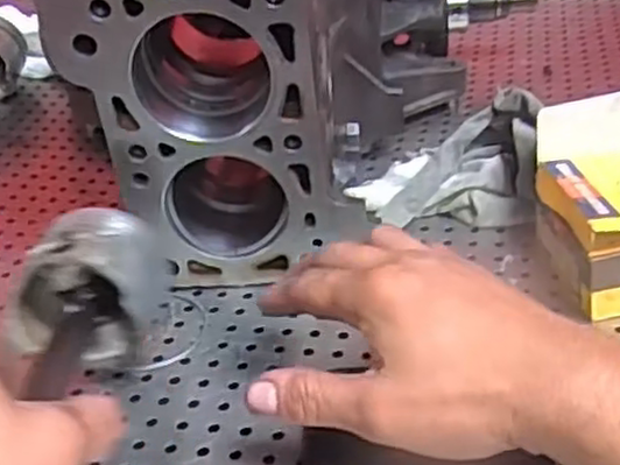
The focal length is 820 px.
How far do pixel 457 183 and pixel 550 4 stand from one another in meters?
0.378

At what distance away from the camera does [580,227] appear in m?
0.428

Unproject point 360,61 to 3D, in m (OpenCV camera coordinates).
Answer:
(0.036, -0.122, 0.583)

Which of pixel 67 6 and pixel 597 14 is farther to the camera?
pixel 597 14

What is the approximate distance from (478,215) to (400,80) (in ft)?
0.503

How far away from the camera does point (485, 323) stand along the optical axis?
0.316 meters

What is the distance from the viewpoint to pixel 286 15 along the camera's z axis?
397 millimetres

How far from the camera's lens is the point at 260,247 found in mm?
485

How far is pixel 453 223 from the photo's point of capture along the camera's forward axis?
1.758 ft

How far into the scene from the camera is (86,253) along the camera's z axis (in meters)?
0.396

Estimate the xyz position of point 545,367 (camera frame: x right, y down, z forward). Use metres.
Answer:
(0.087, 0.050, 0.300)

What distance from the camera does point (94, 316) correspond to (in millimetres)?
416

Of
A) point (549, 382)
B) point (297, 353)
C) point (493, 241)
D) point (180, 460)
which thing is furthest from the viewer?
point (493, 241)

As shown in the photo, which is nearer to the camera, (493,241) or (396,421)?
(396,421)

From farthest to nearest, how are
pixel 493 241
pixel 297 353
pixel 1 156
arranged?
pixel 1 156 > pixel 493 241 > pixel 297 353

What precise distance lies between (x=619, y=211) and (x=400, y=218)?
0.151 meters

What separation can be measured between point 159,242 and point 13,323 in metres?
0.096

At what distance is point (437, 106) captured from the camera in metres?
0.670

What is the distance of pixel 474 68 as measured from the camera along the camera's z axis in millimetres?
737

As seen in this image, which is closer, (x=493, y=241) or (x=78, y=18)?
(x=78, y=18)

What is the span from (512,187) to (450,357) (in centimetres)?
23.8

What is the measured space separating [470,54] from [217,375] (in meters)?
0.450

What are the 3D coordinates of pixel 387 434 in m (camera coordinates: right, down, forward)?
(0.030, 0.078, 0.316)
